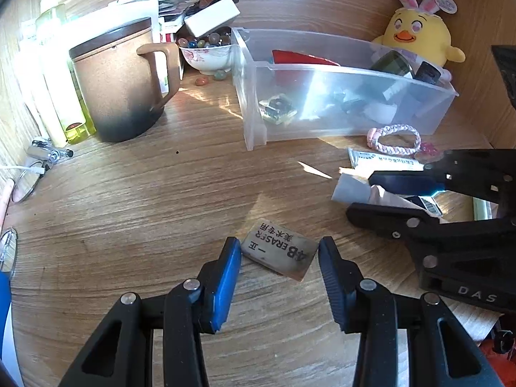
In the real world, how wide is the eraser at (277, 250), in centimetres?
2.5 centimetres
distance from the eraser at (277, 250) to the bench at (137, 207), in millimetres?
110 millimetres
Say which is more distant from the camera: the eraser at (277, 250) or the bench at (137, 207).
the bench
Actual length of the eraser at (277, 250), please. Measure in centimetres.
3.9 centimetres
